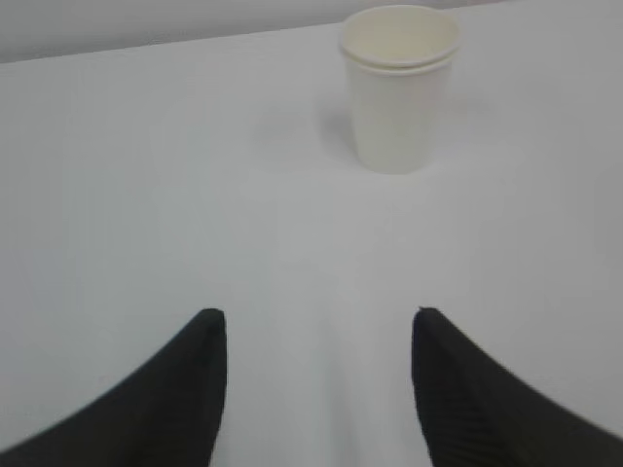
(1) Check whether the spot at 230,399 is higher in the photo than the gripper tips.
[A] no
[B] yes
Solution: A
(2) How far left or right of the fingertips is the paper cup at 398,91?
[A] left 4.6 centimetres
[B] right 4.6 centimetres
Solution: B
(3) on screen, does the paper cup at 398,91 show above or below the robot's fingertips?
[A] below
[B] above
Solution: B
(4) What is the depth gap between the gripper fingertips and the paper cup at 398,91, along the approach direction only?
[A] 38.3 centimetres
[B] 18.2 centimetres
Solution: B
